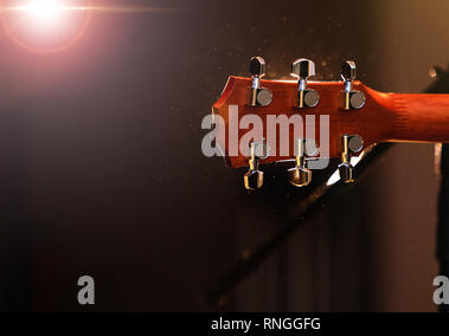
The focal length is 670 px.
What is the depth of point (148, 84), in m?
0.747
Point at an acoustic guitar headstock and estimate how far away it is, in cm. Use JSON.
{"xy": [297, 121], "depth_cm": 65.1}
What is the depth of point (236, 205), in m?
0.773
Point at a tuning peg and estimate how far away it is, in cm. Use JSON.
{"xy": [256, 84], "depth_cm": 63.1}
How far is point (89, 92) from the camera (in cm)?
73.7
